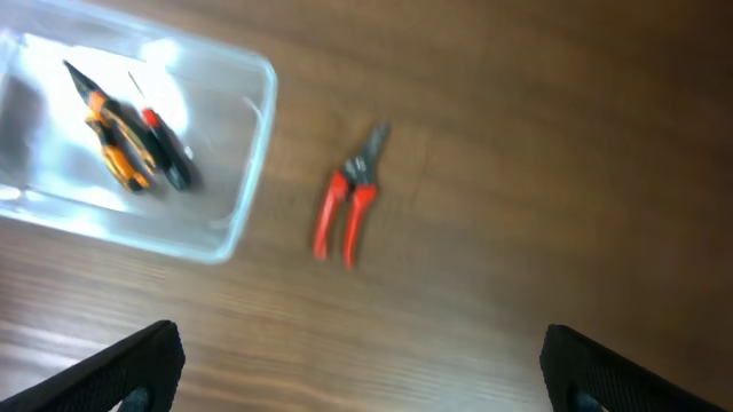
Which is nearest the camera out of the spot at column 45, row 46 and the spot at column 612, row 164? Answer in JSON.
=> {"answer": "spot at column 45, row 46"}
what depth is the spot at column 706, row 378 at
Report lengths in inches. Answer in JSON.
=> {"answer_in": 18.7}
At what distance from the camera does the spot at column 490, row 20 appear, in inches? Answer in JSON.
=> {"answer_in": 17.5}
